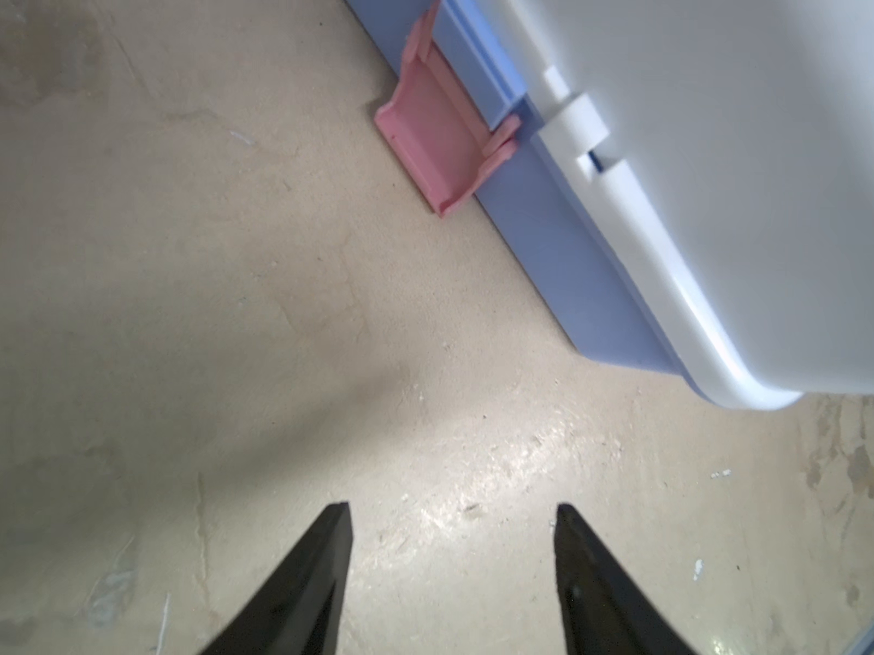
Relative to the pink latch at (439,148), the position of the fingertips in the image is lower.
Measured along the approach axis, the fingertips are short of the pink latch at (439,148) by 10 cm.
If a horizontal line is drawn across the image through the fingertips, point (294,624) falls below it.
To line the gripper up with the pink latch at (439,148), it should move 0 cm to the left and 8 cm up.
